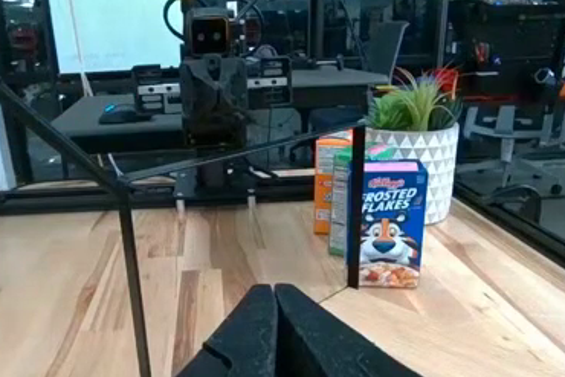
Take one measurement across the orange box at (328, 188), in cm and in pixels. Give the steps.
Physical size: about 12.5 cm
Edges: (325, 232), (334, 133)
Size in the image = sqrt((334 - 325)^2 + (232 - 133)^2) = 99 px
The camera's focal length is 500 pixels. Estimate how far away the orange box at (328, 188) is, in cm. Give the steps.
Distance = focal length * physical size / size in the image = 500 * 12.5 / 99 = 63.1 cm
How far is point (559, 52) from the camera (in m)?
2.15
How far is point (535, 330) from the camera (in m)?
0.42
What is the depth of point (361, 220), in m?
0.47
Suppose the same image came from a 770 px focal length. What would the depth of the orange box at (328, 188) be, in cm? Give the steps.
Distance = focal length * physical size / size in the image = 770 * 12.5 / 99 = 97.2 cm
